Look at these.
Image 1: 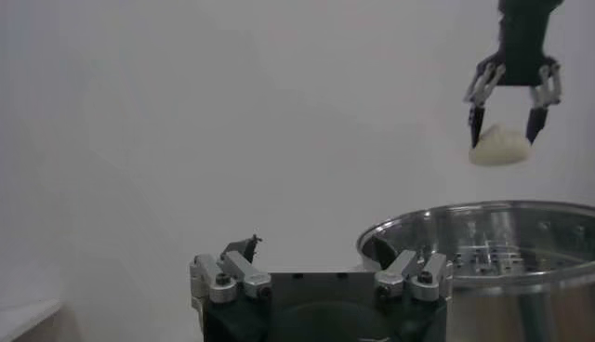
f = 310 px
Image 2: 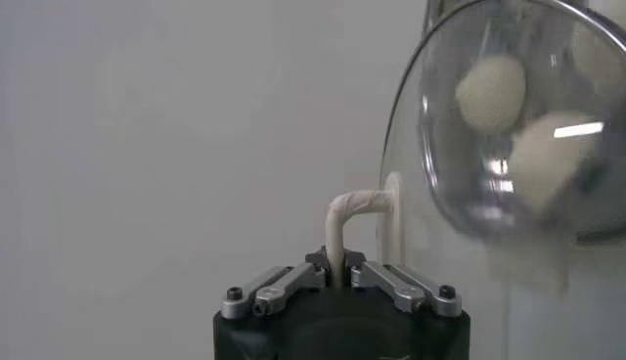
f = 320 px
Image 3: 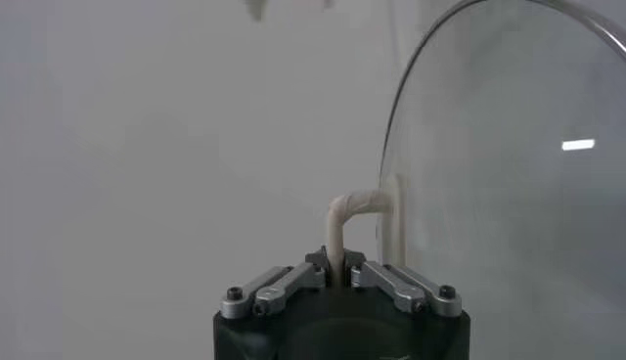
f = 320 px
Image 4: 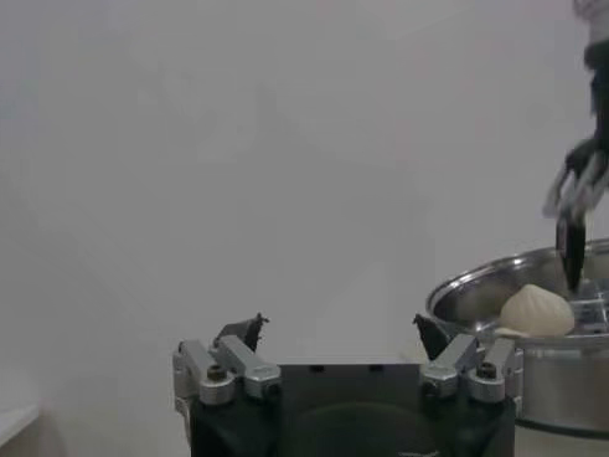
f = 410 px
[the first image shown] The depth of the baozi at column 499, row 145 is 406 mm.
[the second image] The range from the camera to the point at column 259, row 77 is 570 mm.
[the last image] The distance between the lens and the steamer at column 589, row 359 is 274 mm.
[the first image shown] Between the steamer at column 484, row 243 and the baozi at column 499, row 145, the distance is 169 mm.
